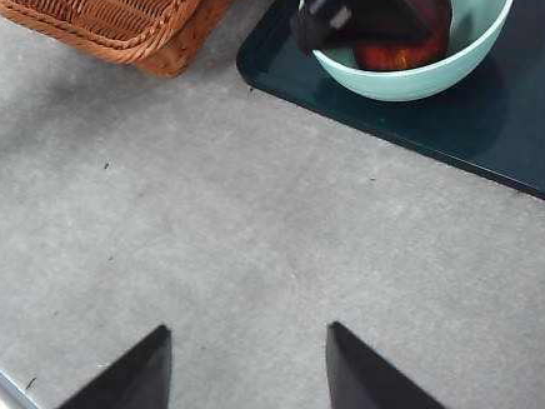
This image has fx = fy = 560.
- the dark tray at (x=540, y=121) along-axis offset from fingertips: 8.5 inches
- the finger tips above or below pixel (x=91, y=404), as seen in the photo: above
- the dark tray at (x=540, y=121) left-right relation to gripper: right
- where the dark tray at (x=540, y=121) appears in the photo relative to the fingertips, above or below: above
